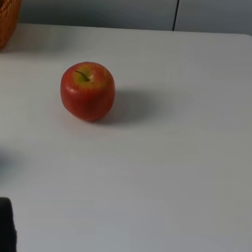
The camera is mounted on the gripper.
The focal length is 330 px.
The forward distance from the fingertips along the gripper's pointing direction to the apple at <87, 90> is 32.9 centimeters.
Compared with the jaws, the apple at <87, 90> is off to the left.
